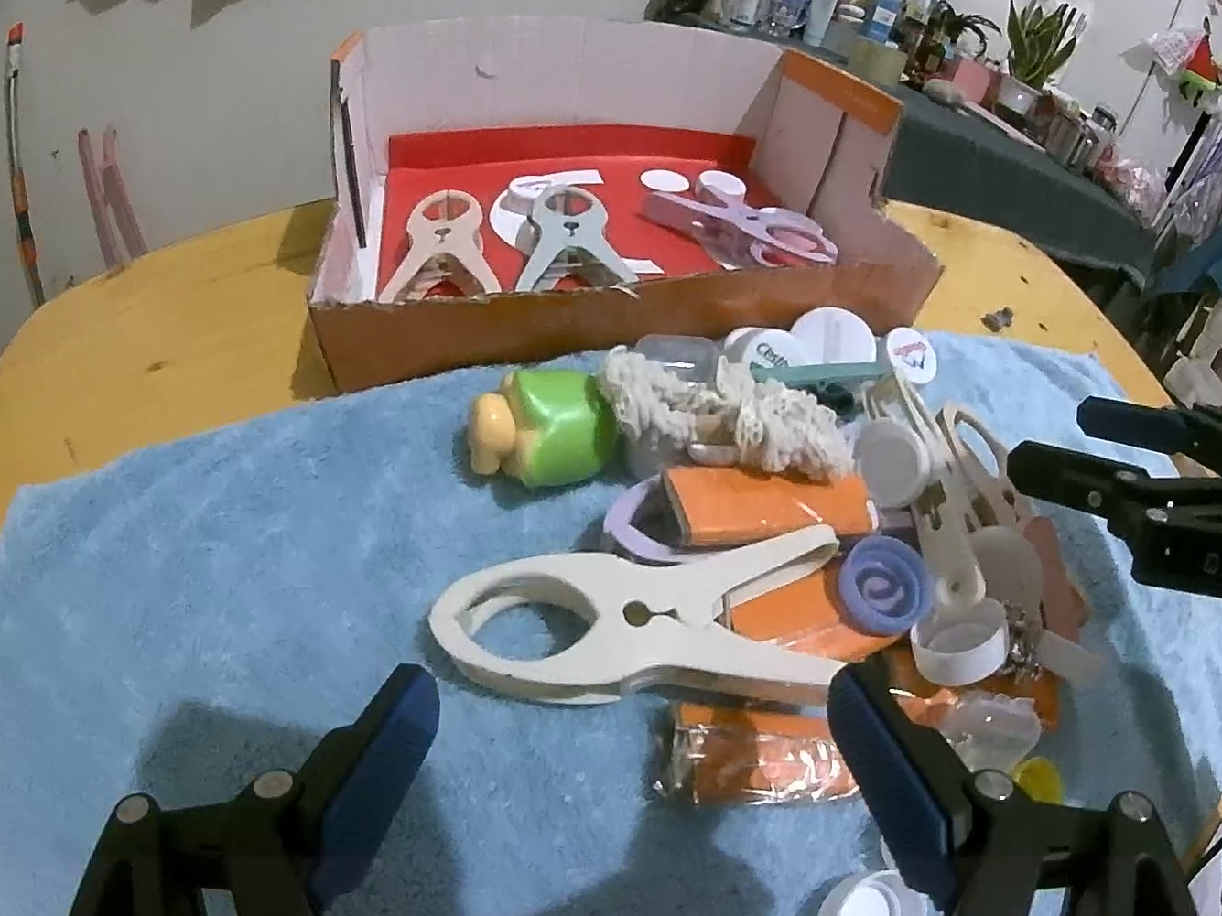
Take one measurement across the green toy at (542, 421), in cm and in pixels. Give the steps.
Real size ≈ 3.7 cm
Edge pixels: (542, 369), (542, 490)
Size in the image = 490 − 369 = 121 px
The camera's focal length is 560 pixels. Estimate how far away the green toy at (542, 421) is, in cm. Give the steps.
Distance = focal length × real size ÷ size in the image = 560 × 3.7 ÷ 121 = 17.1 cm
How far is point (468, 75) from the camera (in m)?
0.248
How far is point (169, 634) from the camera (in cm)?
13.2
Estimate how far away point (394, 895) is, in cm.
11.0
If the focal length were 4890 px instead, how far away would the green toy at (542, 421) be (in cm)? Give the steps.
Distance = focal length × real size ÷ size in the image = 4890 × 3.7 ÷ 121 = 149.5 cm
